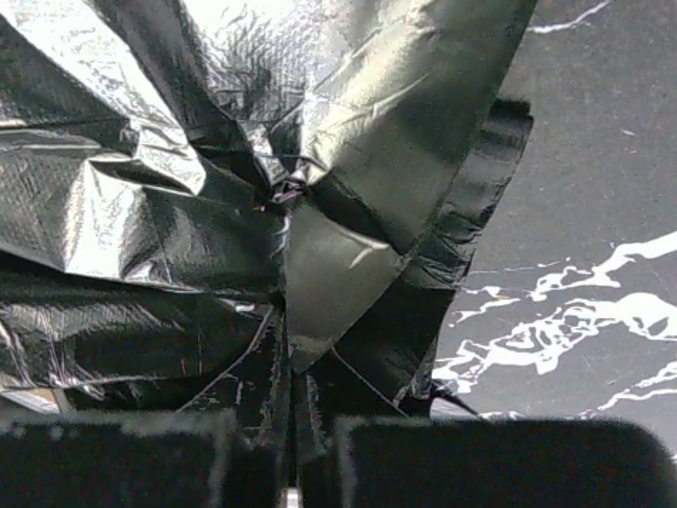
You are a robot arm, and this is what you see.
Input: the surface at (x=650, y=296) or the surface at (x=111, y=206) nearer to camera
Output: the surface at (x=111, y=206)
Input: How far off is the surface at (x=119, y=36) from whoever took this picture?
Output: 9.5 centimetres
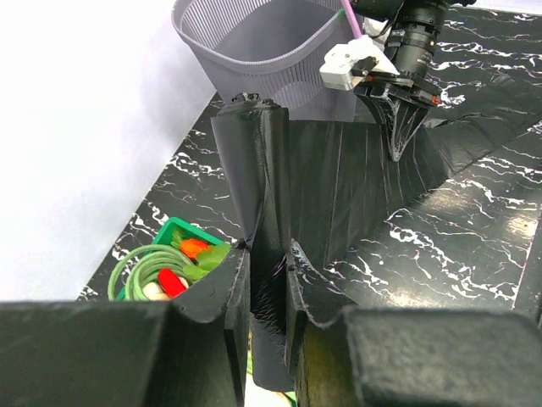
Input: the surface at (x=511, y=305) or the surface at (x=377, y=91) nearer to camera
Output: the surface at (x=377, y=91)
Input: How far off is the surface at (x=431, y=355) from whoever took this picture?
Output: 3.3 centimetres
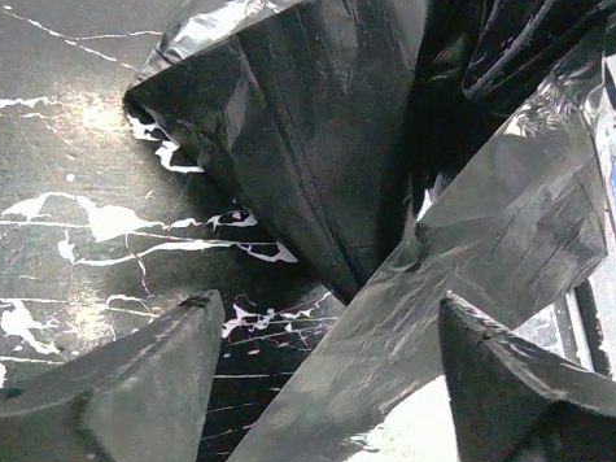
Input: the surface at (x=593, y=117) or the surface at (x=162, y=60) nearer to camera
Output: the surface at (x=593, y=117)
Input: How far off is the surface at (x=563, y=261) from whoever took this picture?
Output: 15.2 centimetres
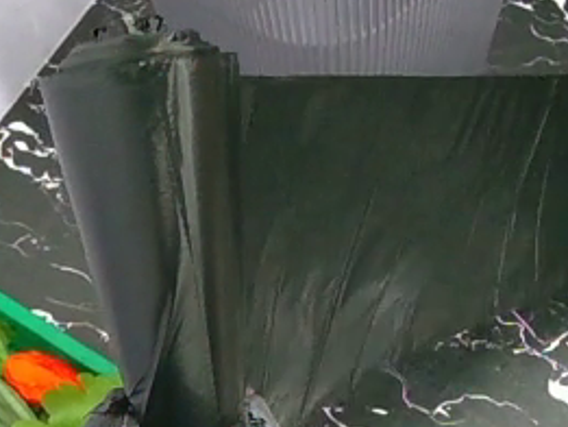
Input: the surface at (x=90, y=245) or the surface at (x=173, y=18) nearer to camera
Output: the surface at (x=90, y=245)
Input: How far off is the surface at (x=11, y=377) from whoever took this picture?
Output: 57.3 centimetres
